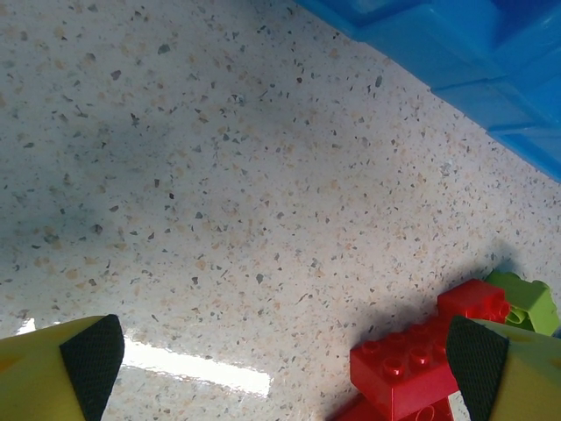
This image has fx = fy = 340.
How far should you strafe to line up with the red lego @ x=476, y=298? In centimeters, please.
10.7 cm to the right.
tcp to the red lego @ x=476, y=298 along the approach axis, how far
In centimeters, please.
8.0 cm.
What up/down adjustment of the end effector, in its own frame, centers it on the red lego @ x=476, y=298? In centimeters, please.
5.7 cm down.
